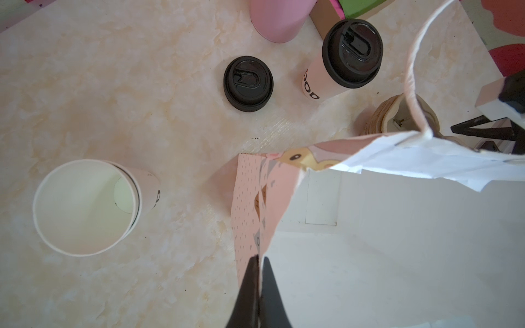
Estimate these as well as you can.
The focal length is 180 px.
The black lid near (248,79) is located 28.6cm from the end effector's fingertips.
In this image, the white cup near (93,196) sits on the gripper's left.
Depth-wise, along the approach, the white cup near (93,196) lies in front of the fingers by 13.2cm.
